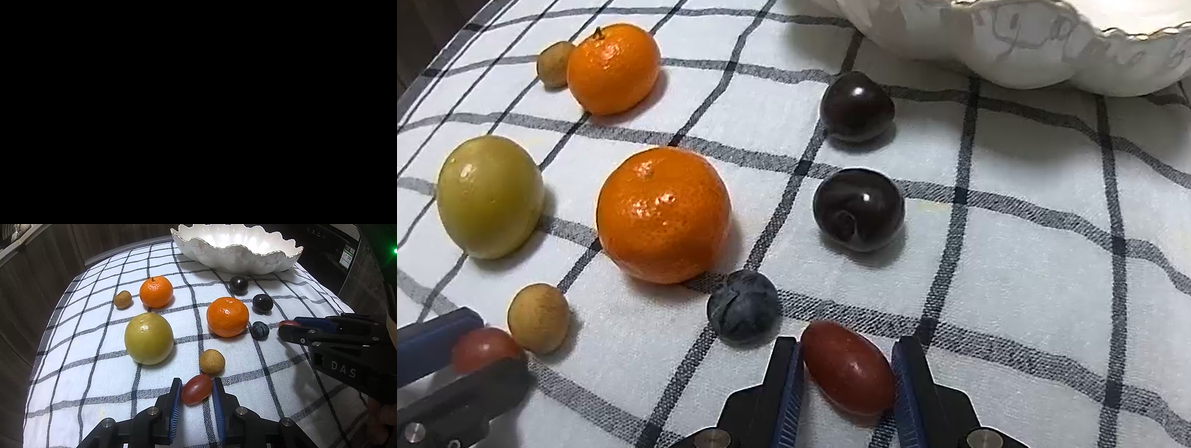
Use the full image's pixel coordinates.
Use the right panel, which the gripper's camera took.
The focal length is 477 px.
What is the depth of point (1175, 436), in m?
0.106
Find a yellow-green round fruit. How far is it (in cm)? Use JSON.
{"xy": [489, 197], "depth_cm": 13.6}
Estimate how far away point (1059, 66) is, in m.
0.148
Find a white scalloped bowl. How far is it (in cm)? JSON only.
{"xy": [1033, 53], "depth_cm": 14.2}
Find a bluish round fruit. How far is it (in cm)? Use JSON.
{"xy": [744, 309], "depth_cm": 13.1}
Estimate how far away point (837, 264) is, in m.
0.153
